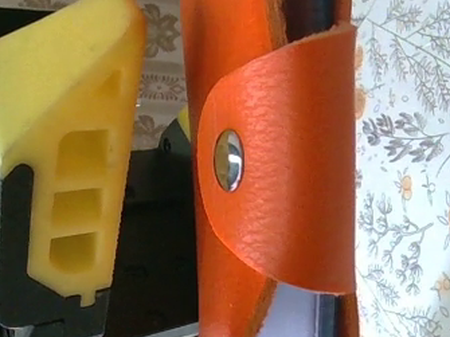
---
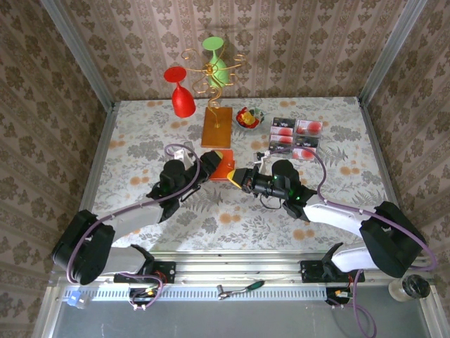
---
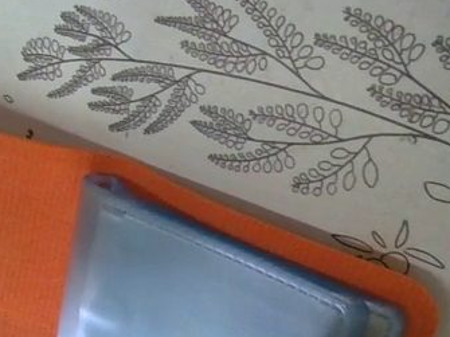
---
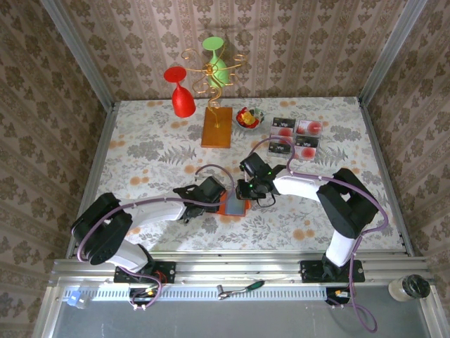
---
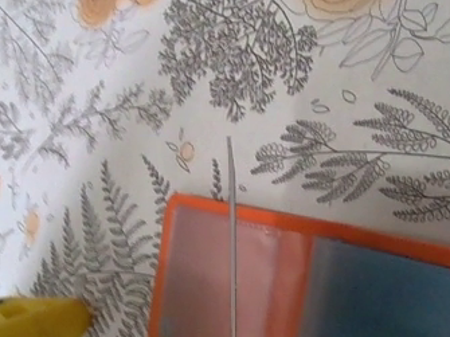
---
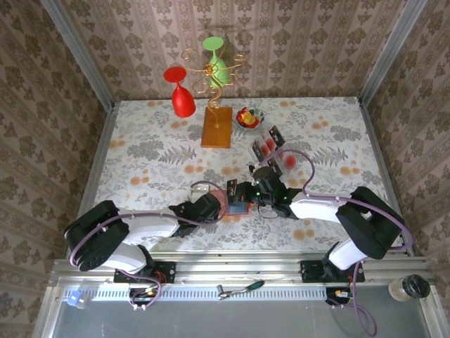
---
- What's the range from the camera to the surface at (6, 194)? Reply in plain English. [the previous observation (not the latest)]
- 0.314 m from the camera.
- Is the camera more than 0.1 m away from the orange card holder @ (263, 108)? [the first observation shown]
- No
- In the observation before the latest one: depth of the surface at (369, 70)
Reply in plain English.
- It's roughly 0.157 m from the lens.
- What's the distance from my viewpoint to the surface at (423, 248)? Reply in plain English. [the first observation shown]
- Around 0.352 m.
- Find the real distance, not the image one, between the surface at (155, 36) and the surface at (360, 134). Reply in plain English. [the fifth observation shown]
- Best guess: 0.114 m.
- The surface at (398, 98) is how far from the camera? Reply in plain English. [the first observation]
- 0.392 m.
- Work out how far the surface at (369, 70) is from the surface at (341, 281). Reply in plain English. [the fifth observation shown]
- It comes to 0.063 m.
